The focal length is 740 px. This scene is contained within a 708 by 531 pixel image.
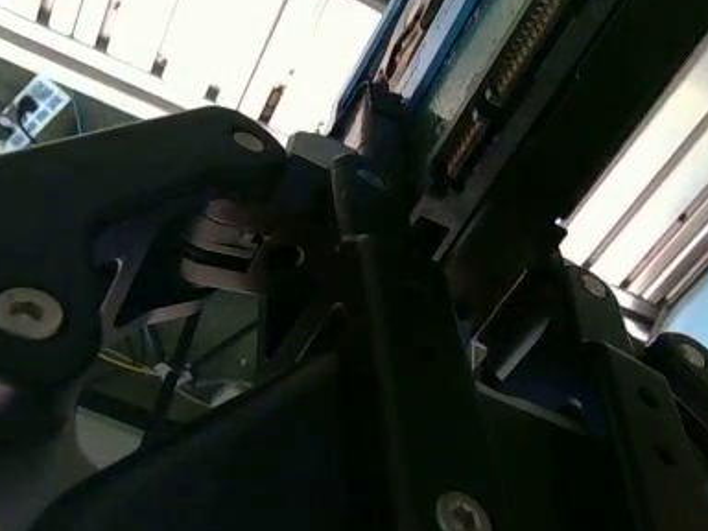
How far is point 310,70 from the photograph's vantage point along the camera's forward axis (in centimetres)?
50.0

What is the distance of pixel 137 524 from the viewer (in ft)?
0.20

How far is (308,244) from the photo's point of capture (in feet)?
0.37

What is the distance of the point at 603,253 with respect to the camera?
57.8 cm

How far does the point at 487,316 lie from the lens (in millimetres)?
131

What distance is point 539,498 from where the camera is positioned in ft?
0.27

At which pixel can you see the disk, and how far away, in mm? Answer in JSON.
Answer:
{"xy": [519, 47], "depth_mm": 111}

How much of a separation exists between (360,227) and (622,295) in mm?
545

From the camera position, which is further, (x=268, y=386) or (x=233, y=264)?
(x=233, y=264)

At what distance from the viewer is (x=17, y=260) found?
7.6 centimetres

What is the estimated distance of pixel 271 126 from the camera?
52.6cm

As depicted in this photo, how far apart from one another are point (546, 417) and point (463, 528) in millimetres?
32

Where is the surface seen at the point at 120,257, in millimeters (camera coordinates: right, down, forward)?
(-29, -1, 94)

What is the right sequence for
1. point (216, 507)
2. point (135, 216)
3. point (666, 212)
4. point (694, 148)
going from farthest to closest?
point (666, 212)
point (694, 148)
point (135, 216)
point (216, 507)

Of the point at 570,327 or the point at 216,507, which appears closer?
the point at 216,507

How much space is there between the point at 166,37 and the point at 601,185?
13.02 inches

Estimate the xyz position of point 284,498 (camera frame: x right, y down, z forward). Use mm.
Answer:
(-6, 21, 69)

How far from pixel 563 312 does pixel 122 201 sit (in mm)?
69
